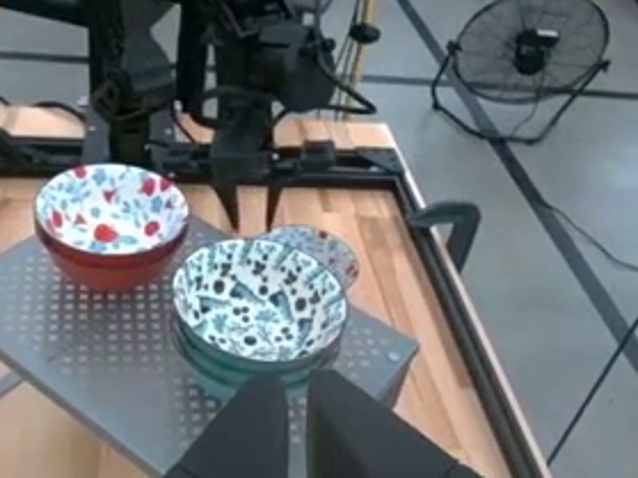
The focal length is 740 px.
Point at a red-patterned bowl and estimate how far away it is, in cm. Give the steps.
Position in the image: (110, 209)
Endpoints: (35, 210), (188, 210)
Size in the image = 188 - 35 = 153 px
True size ≈ 11.8 cm
Depth = focal length · true size / size in the image = 740 · 11.8 / 153 = 57.1 cm
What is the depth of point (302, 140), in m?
1.089
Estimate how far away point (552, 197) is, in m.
2.597
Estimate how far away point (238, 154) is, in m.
0.737
